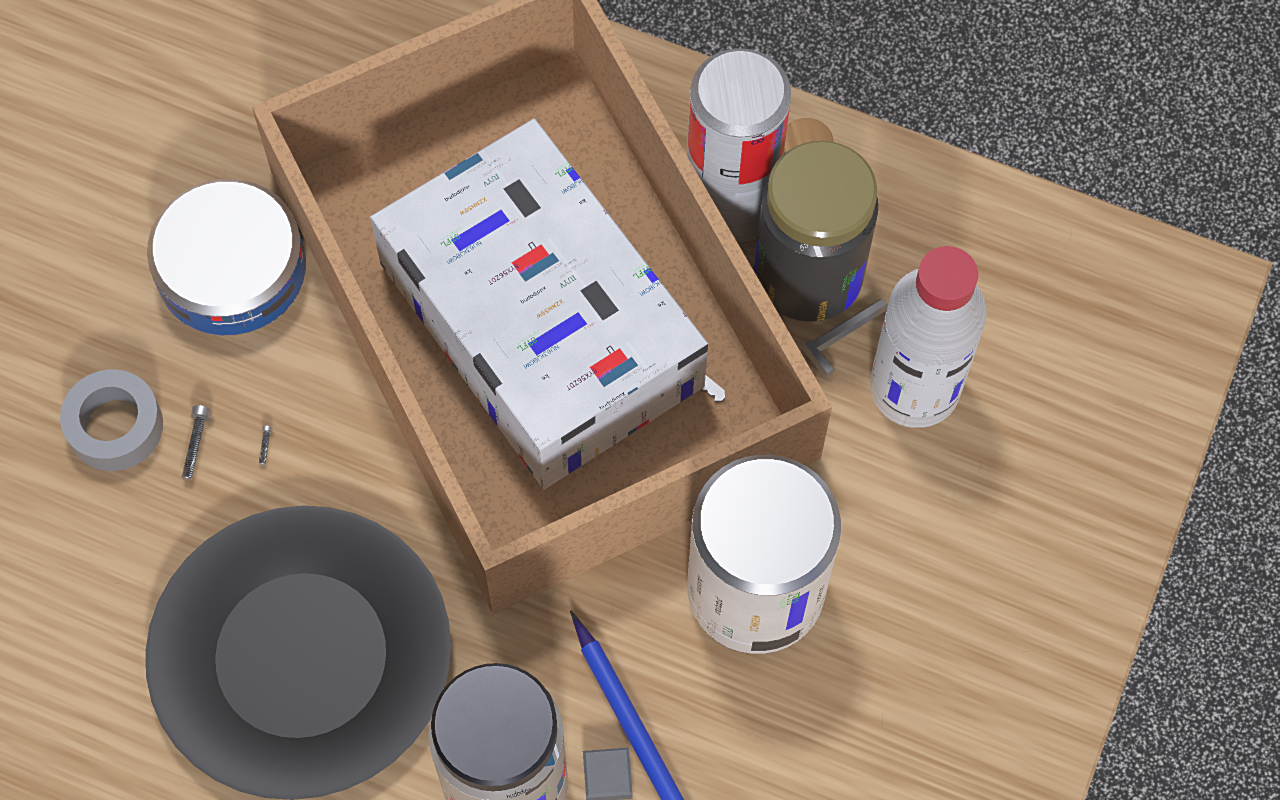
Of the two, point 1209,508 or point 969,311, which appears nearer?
point 969,311

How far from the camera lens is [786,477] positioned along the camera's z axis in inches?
45.75

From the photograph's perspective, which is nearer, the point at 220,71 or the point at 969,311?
the point at 969,311

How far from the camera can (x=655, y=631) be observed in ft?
4.086

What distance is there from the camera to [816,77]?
219.9 centimetres

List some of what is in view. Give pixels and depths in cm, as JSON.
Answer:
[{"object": "jar", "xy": [498, 737], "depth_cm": 109.4}]

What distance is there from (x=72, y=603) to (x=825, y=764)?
1.347ft

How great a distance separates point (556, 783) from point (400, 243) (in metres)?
0.309

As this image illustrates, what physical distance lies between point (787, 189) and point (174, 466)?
368 millimetres

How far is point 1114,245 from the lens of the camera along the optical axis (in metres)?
1.336

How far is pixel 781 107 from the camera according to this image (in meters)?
1.217

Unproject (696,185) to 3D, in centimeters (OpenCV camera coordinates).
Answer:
(3.1, -11.6, 126.4)

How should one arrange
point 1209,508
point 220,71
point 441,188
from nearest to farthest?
point 441,188 < point 220,71 < point 1209,508

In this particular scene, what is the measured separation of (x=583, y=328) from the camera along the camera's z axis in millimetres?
1240

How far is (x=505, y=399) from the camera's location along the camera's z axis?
122.4cm

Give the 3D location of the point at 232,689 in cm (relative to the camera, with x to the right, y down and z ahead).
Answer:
(-21.5, 15.3, 122.8)

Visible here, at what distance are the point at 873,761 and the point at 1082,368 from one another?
0.844 ft

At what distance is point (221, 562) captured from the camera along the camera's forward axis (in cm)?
124.6
